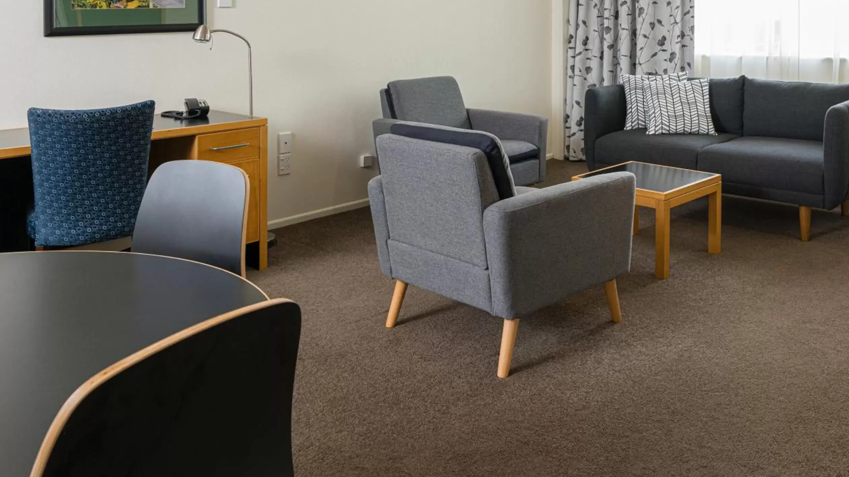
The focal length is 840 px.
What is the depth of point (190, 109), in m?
4.316
